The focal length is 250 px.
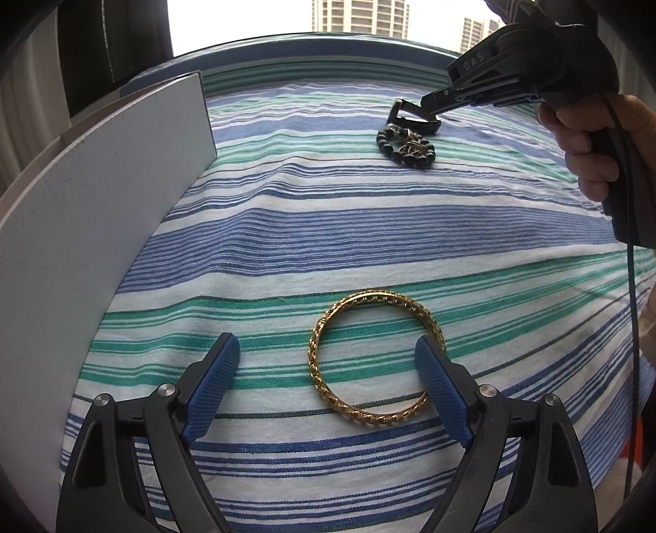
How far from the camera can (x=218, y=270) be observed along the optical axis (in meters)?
0.141

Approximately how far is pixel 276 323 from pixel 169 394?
67 millimetres

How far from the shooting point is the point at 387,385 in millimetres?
107

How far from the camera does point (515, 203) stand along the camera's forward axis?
0.197 meters

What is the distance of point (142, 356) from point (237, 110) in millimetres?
388

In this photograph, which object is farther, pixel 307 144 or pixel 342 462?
pixel 307 144

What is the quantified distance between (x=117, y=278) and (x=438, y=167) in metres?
0.300

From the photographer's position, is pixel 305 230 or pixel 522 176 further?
pixel 522 176

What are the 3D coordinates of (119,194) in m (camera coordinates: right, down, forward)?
(-0.142, -0.053, 0.126)

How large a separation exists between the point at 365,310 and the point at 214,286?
0.085 meters

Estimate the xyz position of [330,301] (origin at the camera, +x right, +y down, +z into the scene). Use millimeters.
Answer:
(3, 16, 134)

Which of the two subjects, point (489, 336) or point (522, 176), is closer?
point (489, 336)

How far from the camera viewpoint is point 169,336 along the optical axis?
11.4 centimetres

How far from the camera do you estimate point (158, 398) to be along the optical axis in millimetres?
63

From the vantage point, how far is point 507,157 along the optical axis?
26.6 cm

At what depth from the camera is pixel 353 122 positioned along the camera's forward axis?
0.287 meters

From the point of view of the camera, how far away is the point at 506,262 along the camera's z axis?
0.494ft

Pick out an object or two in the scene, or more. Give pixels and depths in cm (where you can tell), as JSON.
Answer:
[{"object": "gold bangle", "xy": [375, 365]}, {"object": "white panel", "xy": [94, 230]}, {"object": "striped bedspread", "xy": [369, 230], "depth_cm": 16.7}]
